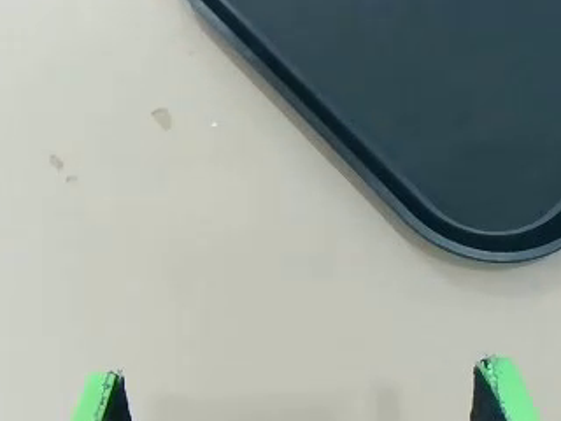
Q: Can you estimate how far the spot at x=214, y=351 is from the black tray at x=477, y=6 in centimetres? No need to be exact.
A: 20 cm.
Q: am i right that the spot at x=523, y=276 is further from camera than the spot at x=92, y=416
A: Yep.
Q: Depth to the black tray at x=477, y=6, please. I need it in centimetres. No need to be exact.
A: 29 cm.
Q: The spot at x=262, y=288 is how far from the camera in centimetres? No need to be exact.
A: 27 cm.
Q: Estimate the distance between the camera and the spot at x=295, y=6. I need it in centimetres. No need to be exact.
A: 30 cm.
Q: Tell me how far it is between the spot at x=295, y=6 and the spot at x=523, y=276. I need it in centimetres. No need to be exact.
A: 17 cm.
Q: Could you work out the distance between the spot at x=262, y=288 and the spot at x=369, y=218 in centimetres? No need to be exact.
A: 6 cm.
